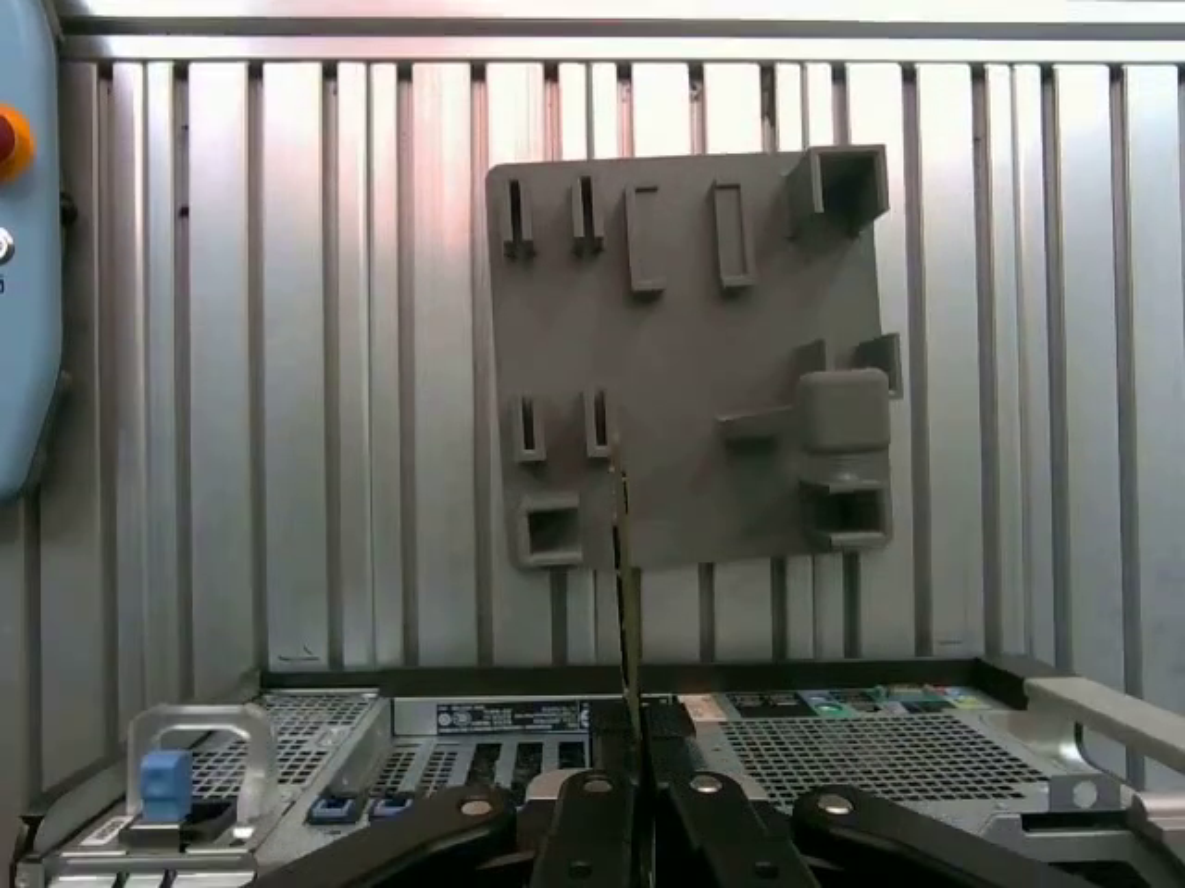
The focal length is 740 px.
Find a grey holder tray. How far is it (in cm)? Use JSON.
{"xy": [689, 313], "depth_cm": 38.9}
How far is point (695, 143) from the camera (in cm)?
40.5
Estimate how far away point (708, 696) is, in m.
0.370
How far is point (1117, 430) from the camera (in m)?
0.403
